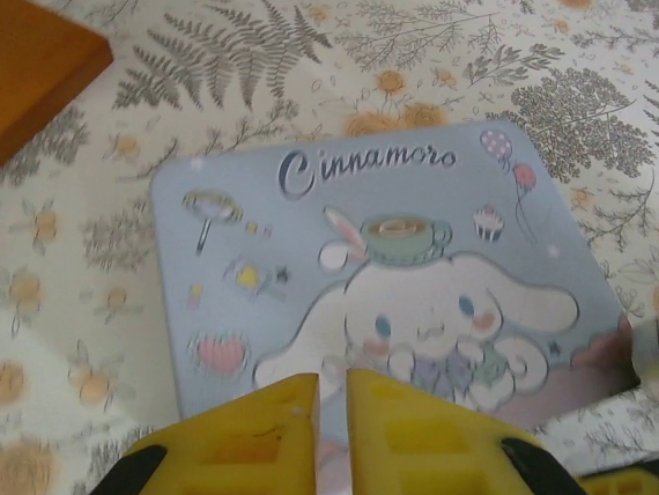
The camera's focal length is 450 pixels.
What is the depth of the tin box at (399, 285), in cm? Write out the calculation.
Actual size ~ 16.9 cm
Endpoints: (167, 315), (594, 261)
Apparent size = sqrt((594 - 167)**2 + (315 - 261)**2) = 430 px
Distance from the camera = focal length * actual size / apparent size = 450 * 16.9 / 430 = 17.7 cm
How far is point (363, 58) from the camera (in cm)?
33.0
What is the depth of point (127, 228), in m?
0.24
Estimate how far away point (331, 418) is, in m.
0.14
